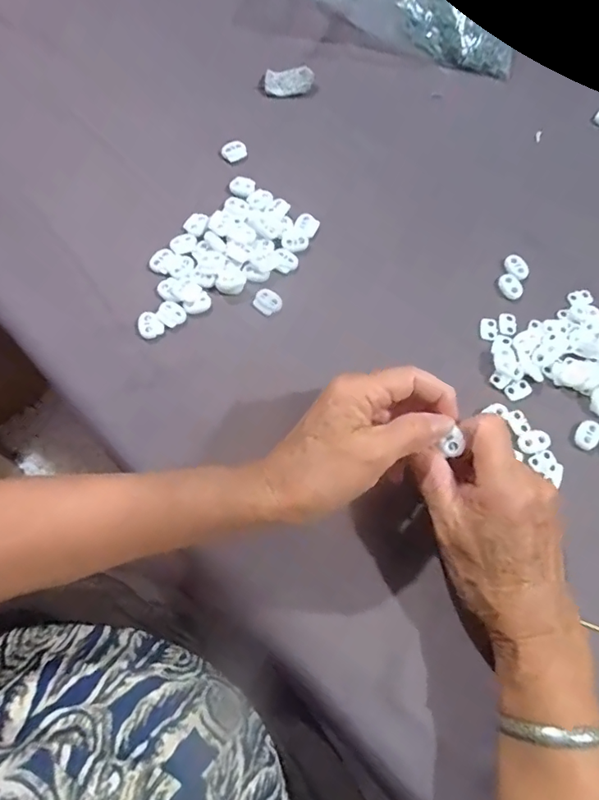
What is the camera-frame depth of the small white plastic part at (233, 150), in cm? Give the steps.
Edges: (220, 152), (247, 152)
True size parallel to the image plane ≈ 2.5 cm
Size in the image = 247 - 220 = 27 px
Focal length ≈ 490 px
Distance from the camera = focal length × true size / size in the image = 490 × 2.5 / 27 = 45.4 cm
